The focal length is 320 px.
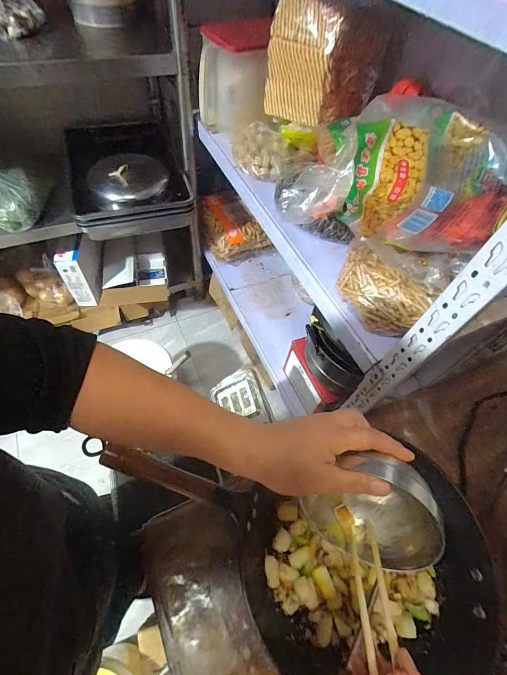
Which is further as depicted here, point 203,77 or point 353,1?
point 203,77

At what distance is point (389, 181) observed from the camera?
0.458m

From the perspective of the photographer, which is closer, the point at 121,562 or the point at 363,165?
the point at 363,165

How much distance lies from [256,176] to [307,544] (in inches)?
34.04

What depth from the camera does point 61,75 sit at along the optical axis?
82.1 cm

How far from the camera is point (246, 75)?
0.856 meters

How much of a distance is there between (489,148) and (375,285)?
248 millimetres

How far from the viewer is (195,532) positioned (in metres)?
0.559

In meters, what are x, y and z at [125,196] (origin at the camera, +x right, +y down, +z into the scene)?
(-0.426, -0.467, 1.063)

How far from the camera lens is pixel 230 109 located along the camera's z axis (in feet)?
3.158

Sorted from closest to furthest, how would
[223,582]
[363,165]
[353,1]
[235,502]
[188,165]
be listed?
[363,165]
[223,582]
[235,502]
[353,1]
[188,165]

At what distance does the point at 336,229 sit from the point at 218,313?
1.091 m

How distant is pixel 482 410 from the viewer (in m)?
0.735

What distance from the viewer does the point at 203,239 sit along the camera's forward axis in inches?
58.60

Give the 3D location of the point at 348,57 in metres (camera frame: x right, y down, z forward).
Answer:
(0.222, -0.658, 0.768)

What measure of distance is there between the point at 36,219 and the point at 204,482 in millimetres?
1098

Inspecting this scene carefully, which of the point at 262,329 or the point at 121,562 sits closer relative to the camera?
the point at 121,562

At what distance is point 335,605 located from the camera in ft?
1.420

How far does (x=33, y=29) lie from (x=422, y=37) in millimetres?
965

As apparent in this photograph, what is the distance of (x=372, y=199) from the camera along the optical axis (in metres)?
0.482

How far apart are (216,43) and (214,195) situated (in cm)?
56.0

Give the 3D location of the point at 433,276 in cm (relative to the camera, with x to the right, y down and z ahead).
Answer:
(30.3, -10.3, 55.0)

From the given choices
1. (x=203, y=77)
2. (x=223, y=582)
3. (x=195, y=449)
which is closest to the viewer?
(x=195, y=449)
